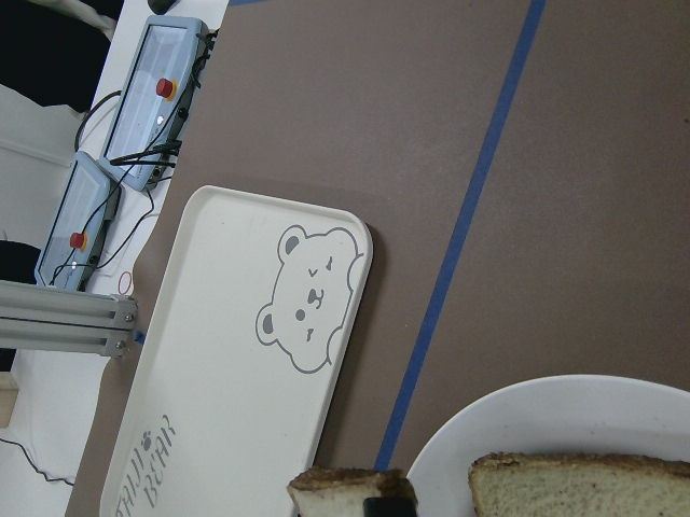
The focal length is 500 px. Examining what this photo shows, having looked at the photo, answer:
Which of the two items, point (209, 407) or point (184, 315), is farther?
point (184, 315)

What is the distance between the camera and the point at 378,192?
1.224ft

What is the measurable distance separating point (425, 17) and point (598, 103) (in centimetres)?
16.0

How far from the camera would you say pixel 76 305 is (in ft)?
1.757

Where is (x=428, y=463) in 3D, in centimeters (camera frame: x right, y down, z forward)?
(4.4, 11.0, 26.3)

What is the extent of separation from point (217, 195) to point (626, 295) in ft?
1.275

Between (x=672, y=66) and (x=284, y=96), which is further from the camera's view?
(x=284, y=96)

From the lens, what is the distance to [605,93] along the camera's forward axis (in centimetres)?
27.8

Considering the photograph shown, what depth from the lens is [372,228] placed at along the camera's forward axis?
1.214ft

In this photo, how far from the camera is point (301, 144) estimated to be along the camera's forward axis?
444mm

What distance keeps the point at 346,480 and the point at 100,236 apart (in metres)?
0.907

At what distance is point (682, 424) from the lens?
0.199 m

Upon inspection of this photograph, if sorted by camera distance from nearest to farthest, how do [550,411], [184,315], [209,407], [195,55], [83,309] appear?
1. [550,411]
2. [209,407]
3. [184,315]
4. [83,309]
5. [195,55]

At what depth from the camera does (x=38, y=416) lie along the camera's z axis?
98.5 cm

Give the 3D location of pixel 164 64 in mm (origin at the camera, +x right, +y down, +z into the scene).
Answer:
(-308, -329, 847)

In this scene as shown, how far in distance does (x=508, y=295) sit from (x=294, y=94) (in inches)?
11.22

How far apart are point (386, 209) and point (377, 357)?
10.7 cm

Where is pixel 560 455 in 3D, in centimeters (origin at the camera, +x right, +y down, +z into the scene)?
(10.1, 9.4, 23.4)

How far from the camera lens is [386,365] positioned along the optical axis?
337 millimetres

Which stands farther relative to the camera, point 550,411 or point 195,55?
point 195,55

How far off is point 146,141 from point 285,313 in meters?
0.566

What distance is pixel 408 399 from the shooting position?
1.055 ft

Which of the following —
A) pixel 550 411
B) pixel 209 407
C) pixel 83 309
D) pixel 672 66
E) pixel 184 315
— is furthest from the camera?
pixel 83 309
